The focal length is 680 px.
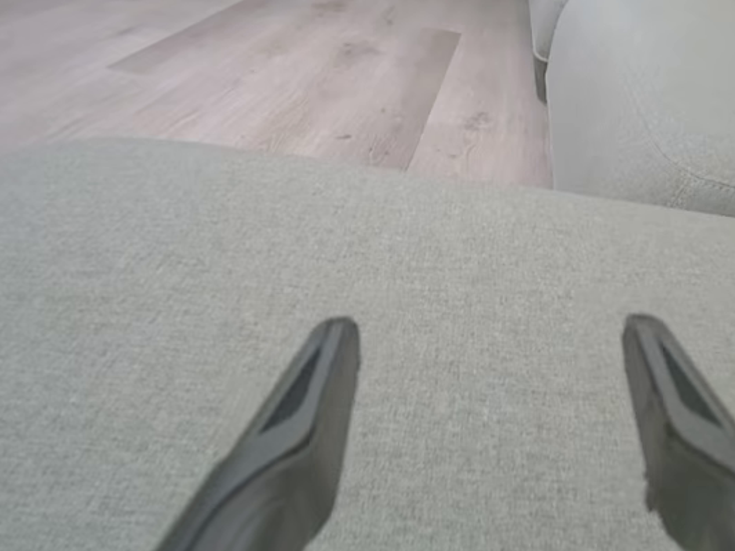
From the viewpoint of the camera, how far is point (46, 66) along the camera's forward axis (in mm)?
1581

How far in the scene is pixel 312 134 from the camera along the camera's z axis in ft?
4.564

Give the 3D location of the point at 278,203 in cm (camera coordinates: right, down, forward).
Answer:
(-4.3, -3.6, 35.3)

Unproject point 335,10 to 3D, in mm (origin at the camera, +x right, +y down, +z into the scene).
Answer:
(-101, -880, 2305)

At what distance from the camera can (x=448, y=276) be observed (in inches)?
11.42

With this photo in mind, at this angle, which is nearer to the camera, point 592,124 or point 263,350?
point 263,350

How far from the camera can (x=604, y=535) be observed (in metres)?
0.180

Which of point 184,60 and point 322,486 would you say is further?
point 184,60

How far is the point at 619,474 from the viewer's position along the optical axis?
0.198m

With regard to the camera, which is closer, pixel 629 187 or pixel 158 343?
pixel 158 343

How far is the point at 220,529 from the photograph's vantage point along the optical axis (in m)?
0.072

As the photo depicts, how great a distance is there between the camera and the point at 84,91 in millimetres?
1477

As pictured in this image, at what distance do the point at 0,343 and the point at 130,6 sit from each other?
205.7 centimetres

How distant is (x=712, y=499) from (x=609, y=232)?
292 mm

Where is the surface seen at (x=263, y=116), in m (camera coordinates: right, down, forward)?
(-0.207, -0.324, 1.445)

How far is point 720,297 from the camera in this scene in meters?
0.284

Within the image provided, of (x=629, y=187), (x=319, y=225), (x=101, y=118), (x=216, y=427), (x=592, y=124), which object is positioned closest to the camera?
(x=216, y=427)

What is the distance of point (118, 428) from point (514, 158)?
4.094ft

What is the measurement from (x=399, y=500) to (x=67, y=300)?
0.154 metres

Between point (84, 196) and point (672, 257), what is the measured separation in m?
0.288

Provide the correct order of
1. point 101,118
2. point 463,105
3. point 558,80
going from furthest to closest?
point 463,105, point 101,118, point 558,80

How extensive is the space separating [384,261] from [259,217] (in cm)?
7.2

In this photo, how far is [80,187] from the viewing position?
0.366 metres
